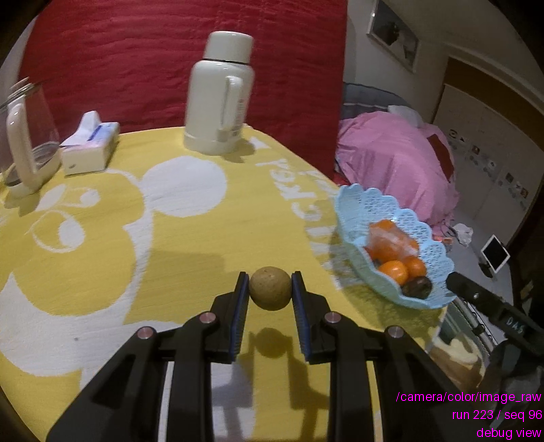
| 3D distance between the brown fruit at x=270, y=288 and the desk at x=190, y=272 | 11.0 centimetres. |
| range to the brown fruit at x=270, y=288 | 11.0 centimetres. |
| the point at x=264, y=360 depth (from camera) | 14.2 centimetres. |
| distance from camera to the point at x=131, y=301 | 14.7 centimetres. |
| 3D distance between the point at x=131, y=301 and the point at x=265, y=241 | 16.0 centimetres. |
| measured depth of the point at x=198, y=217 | 24.4 centimetres. |
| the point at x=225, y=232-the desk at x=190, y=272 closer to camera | The desk at x=190, y=272. |
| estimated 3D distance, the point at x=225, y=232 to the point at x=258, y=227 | 4.2 centimetres. |
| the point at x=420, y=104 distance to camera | 207.6 centimetres. |
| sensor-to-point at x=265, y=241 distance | 24.4 centimetres. |
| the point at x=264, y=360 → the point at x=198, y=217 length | 17.6 centimetres. |
